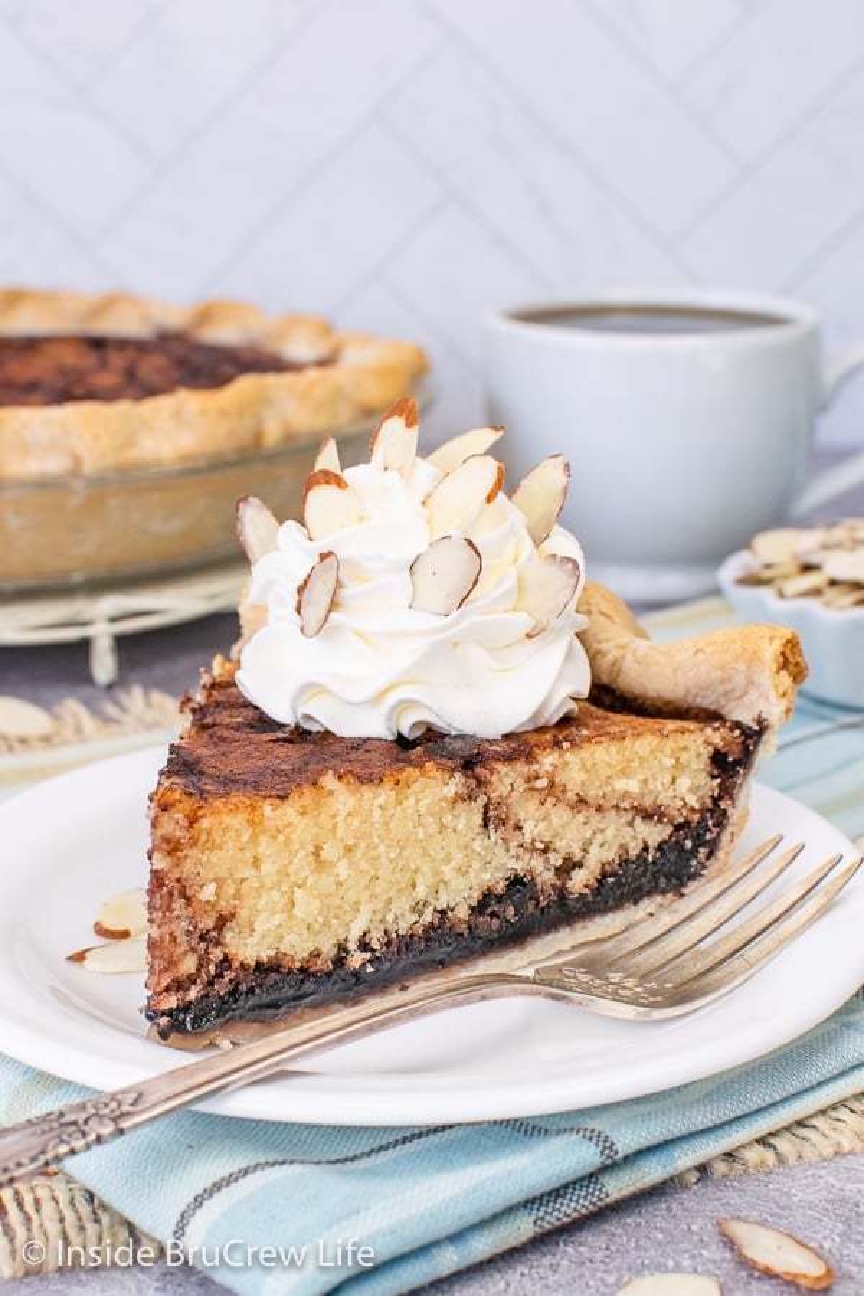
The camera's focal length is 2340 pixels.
From the viewpoint of this photo, the slice of cake seen at x=435, y=748 is thirty-seven centimetres away.
Relative to the camera, the whipped cream swirl sits at a depth of thirty-seven centimetres.
The crimped pie crust seen at x=694, y=664 has a depth from the camera of thirty-nine centimetres.
With the surface at x=552, y=1085 set to zero depth, the surface at x=827, y=650 sits at fifteen centimetres.
